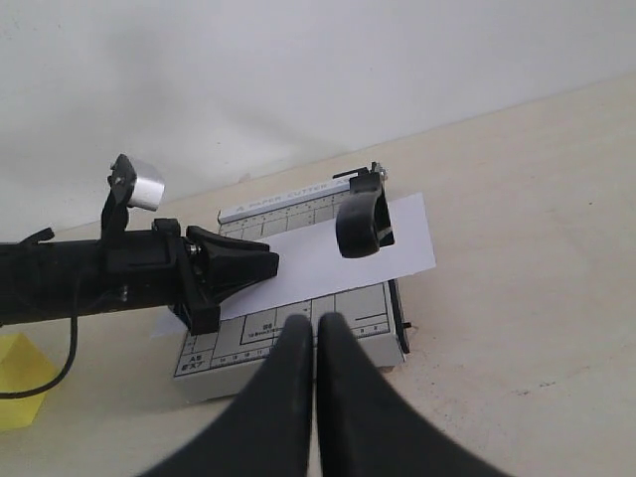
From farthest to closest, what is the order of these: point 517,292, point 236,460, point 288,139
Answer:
1. point 288,139
2. point 517,292
3. point 236,460

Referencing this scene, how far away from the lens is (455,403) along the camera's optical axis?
0.33 meters

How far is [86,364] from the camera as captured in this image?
0.49 meters

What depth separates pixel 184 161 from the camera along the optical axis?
2.239ft

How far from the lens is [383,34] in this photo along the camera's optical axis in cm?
56.9

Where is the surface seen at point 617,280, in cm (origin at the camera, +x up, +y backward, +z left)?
(-4.6, -36.2, -22.0)

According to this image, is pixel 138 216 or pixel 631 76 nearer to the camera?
pixel 631 76

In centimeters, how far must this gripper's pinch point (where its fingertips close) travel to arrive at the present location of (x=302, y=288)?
29.2

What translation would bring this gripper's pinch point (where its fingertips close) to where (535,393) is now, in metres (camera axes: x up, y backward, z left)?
(-0.080, -0.195, -0.140)

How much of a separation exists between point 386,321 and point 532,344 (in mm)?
101

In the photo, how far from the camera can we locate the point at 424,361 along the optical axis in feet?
1.19

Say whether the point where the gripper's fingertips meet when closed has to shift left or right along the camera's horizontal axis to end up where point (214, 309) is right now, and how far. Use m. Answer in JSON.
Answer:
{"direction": "left", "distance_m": 0.074}

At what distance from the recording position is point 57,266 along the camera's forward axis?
333 millimetres

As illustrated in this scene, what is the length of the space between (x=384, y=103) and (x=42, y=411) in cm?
49.5

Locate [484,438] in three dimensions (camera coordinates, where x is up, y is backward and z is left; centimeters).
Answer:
(-13.6, -30.3, -10.3)

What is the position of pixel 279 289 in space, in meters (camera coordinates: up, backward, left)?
(-0.062, -0.419, 0.032)

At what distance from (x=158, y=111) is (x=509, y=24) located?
0.44 metres

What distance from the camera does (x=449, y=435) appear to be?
12.28 inches

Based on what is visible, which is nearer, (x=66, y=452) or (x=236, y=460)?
(x=236, y=460)

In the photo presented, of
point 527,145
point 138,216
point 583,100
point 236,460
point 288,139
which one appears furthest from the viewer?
point 138,216

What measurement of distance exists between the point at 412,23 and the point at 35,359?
1.719 feet

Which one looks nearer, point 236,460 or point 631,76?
point 236,460

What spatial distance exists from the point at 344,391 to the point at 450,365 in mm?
294

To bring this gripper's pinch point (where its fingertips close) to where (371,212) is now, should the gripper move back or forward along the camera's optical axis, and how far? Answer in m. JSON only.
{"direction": "forward", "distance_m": 0.105}

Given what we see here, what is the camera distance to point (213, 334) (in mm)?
402

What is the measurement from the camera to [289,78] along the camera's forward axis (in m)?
0.60

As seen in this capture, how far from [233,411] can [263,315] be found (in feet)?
1.08
